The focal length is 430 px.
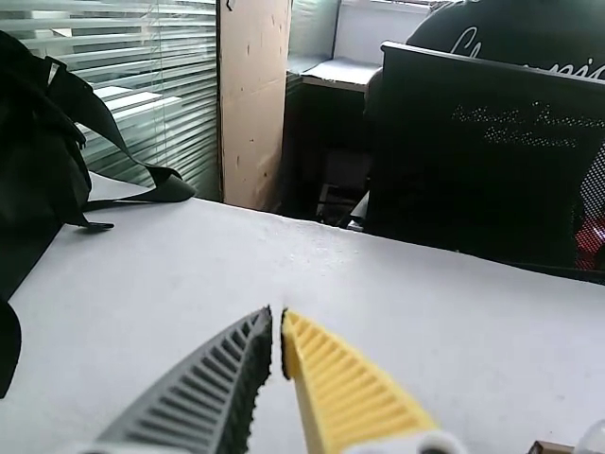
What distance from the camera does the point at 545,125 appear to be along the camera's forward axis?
0.490 m

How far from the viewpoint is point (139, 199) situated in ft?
1.642

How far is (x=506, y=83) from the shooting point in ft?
1.536

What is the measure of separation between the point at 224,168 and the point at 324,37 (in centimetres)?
112.2

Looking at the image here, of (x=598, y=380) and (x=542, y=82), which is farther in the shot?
(x=542, y=82)

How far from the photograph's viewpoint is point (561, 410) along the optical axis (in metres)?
0.301

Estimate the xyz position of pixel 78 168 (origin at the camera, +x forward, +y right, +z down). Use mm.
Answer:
(487, -255, -68)

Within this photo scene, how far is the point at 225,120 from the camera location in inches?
41.17

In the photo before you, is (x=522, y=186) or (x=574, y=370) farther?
(x=522, y=186)

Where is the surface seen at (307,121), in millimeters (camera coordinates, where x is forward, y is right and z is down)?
(1778, 21, -445)

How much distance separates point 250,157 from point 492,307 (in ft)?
3.127

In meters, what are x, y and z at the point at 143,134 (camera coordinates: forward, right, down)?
(0.808, -0.301, -0.176)

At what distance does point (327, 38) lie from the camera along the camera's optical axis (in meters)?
1.952

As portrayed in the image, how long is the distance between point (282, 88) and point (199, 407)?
1400mm

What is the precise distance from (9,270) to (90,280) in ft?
0.202

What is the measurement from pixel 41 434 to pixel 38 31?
0.530 m

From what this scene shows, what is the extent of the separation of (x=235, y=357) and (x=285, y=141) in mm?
1512

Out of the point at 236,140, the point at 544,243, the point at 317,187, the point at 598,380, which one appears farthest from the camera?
the point at 317,187

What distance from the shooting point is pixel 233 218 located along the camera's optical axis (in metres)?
0.504

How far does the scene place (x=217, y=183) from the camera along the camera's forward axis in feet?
3.675

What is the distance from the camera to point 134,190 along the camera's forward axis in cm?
53.1

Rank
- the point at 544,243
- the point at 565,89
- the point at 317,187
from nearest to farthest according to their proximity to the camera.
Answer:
the point at 565,89 < the point at 544,243 < the point at 317,187
